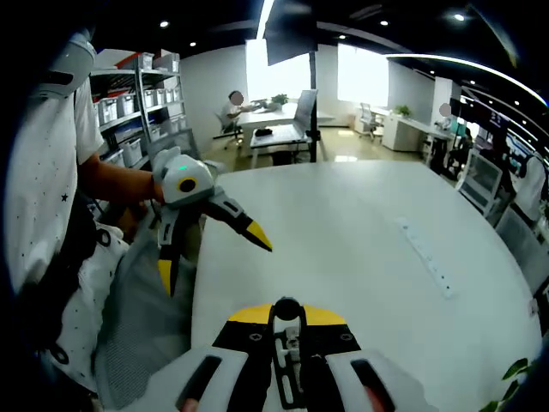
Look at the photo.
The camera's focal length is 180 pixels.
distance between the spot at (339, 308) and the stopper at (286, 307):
10.2 inches
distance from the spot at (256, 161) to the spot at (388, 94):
171.0 inches
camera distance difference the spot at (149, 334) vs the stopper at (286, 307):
4.1 inches
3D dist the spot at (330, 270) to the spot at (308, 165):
21.7 inches
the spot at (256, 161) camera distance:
108.1 inches
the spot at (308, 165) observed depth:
31.7 inches
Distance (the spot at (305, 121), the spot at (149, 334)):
38.7 inches
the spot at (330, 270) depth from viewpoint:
15.4 inches
